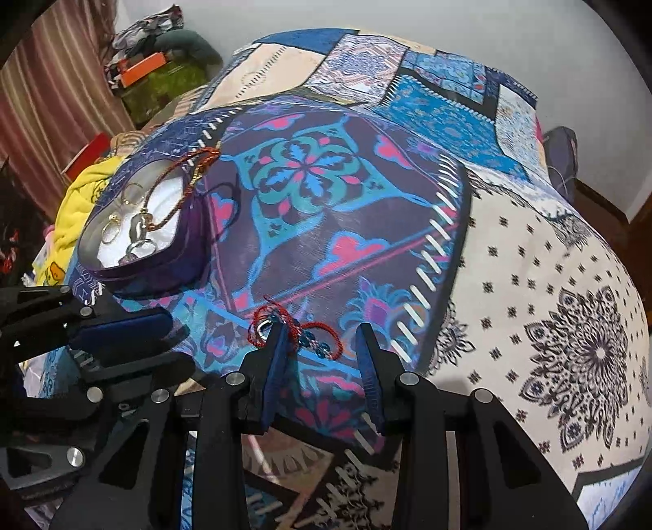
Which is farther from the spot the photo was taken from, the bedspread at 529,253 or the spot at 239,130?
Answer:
the spot at 239,130
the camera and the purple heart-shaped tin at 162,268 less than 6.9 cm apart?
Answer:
no
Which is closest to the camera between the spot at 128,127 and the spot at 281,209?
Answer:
the spot at 281,209
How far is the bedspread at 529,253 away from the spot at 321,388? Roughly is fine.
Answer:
~15 cm
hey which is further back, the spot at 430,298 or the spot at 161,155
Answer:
the spot at 161,155
